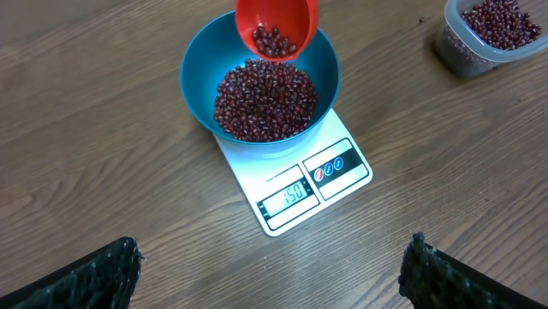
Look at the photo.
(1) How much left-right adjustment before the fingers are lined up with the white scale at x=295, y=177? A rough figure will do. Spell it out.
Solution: Right by one inch.
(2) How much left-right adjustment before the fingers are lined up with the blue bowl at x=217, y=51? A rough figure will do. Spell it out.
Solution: Left by three inches.
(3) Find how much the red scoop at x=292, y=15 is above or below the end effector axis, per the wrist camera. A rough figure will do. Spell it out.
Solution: Up by three inches.
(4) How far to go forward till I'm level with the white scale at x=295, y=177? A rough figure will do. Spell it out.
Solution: Nine inches.
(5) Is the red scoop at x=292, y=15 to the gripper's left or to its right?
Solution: Right.
